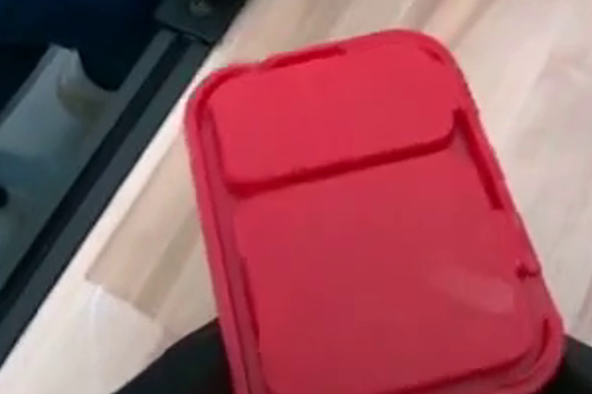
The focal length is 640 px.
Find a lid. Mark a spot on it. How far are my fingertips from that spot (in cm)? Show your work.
Where the fingertips would meet: pixel (388, 348), depth ≈ 10.9 cm
Lid: pixel (394, 335), depth ≈ 8.3 cm
Ahead = object depth − fingertip depth = 8.3 − 10.9 = -2.6 cm
Right of the fingertips ≈ -0.2 cm
Down from the fingertips ≈ -0.6 cm
Straight-line distance = √(ahead² + right² + down²) = √((-2.6)² + (-0.2)² + (-0.6)²) = 2.7 cm
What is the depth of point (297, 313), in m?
0.085
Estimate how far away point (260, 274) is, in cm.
8.8
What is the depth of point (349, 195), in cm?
9.2
